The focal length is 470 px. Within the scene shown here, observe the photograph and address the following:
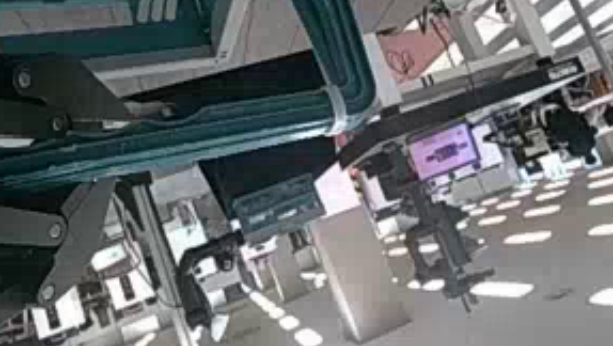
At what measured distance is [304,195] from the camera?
253.6 cm

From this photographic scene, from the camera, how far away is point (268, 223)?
8.199 feet

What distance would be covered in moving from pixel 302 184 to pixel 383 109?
0.758 m

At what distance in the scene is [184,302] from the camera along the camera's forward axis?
2.629 m

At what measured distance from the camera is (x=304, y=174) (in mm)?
2582

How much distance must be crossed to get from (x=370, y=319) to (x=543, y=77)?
4.793 meters

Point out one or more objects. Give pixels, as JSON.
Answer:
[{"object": "teal handle", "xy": [342, 41]}]

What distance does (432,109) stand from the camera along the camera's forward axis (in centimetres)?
197.9

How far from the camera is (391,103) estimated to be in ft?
6.338

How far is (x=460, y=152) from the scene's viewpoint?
7.138ft

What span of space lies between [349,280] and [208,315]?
3847 millimetres

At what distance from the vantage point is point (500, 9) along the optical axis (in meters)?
2.243

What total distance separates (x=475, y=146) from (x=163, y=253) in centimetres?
185.8

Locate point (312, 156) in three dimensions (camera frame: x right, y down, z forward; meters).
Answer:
(0.038, -0.092, 2.591)

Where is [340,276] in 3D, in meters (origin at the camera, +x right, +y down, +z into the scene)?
(0.463, 1.384, 6.259)
